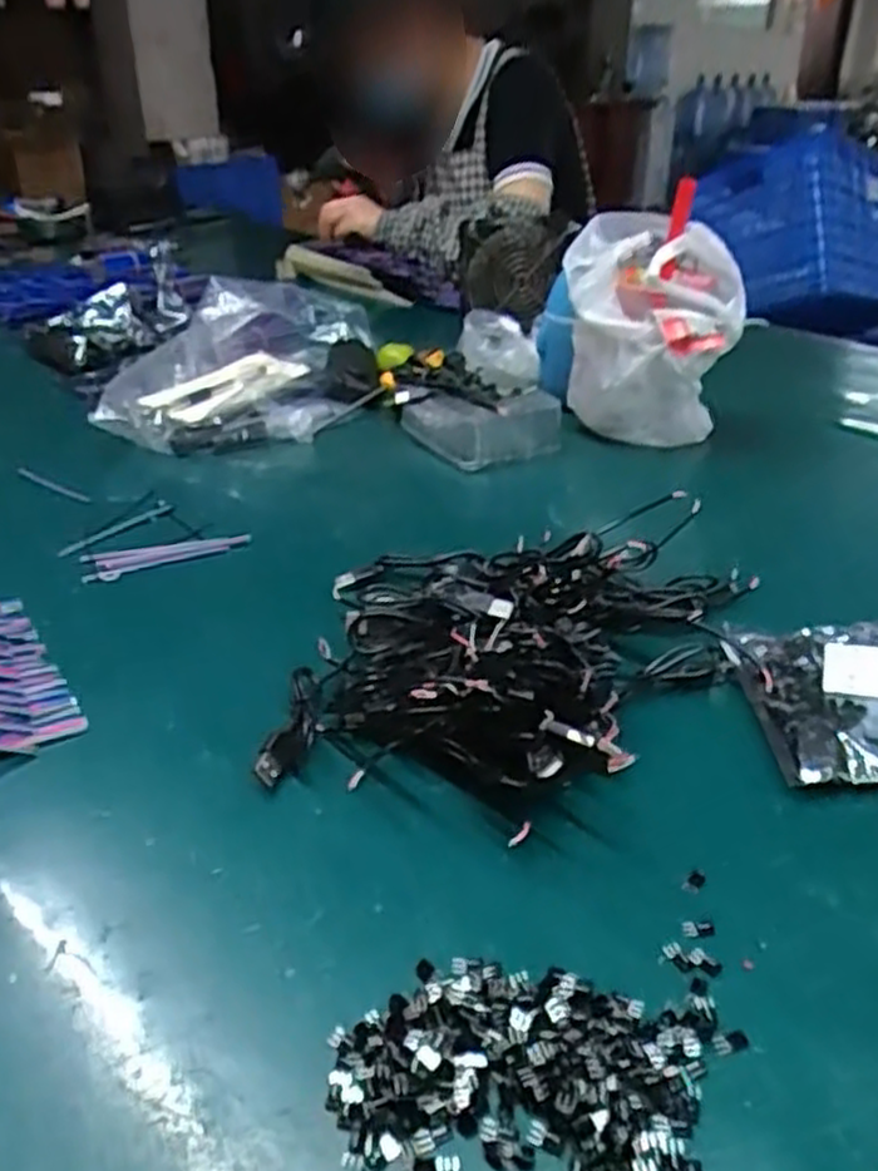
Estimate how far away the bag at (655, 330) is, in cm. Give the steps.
Opposite edges: (655, 215), (655, 448)
True size ≈ 20.4 cm
Size in the image = 448 - 215 = 233 px
Focal length ≈ 900 px
Distance = focal length × true size / size in the image = 900 × 20.4 / 233 = 78.8 cm
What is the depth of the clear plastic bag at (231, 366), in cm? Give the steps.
Opposite edges: (105, 385), (350, 405)
True size ≈ 25.3 cm
Size in the image = √((350 - 105)² + (405 - 385)²) = 246 px
Distance = focal length × true size / size in the image = 900 × 25.3 / 246 = 92.6 cm
